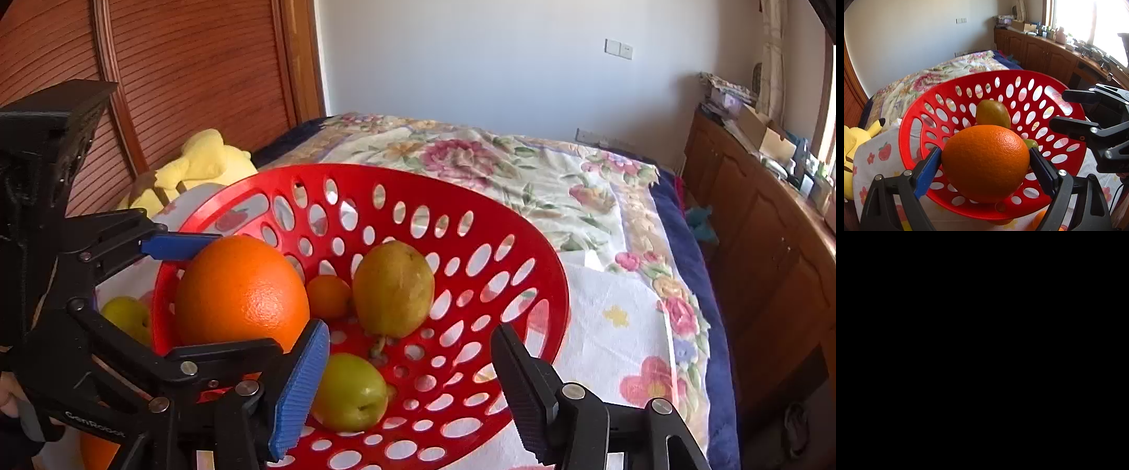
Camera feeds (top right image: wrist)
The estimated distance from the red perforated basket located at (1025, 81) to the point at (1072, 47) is 1.249 metres.
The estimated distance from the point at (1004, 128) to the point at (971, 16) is 2.072 metres.
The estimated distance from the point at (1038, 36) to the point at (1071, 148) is 1.624 metres.
